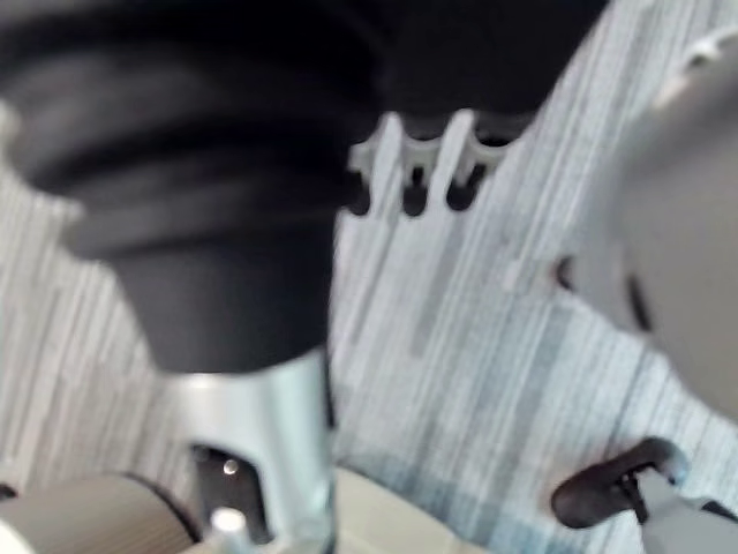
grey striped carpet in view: Y
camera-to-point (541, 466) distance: 506 mm
